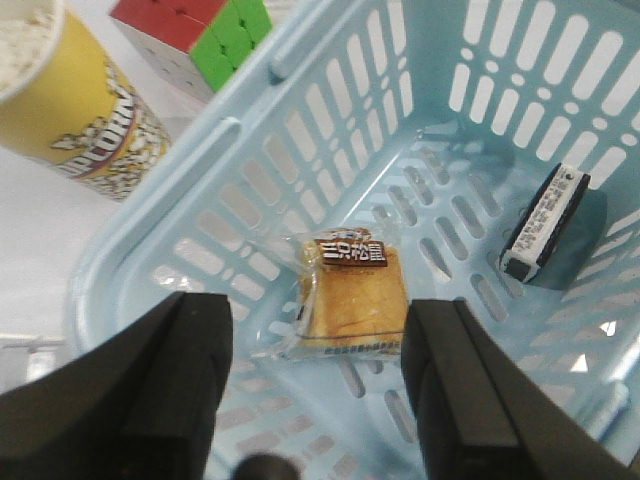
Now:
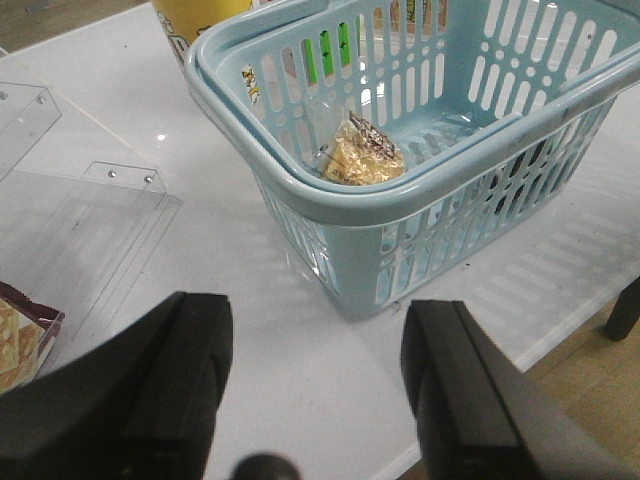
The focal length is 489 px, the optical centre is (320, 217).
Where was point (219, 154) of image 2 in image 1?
hidden
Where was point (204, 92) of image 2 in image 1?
hidden
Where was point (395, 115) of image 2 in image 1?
[363, 164]
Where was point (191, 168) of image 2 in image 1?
hidden
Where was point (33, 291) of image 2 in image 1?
out of view
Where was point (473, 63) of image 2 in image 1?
[451, 70]
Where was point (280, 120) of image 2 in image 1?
[225, 274]
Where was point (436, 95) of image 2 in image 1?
[406, 114]
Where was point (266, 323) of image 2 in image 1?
out of view
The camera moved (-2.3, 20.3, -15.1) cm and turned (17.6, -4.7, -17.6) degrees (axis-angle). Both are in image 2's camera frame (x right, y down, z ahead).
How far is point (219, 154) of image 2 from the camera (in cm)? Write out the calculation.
Match in image 1: hidden, so can't triangulate
Depth by eye ≈ 56.5 cm
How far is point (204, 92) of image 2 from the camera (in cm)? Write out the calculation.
Match in image 1: hidden, so can't triangulate
Depth by eye ≈ 32.8 cm
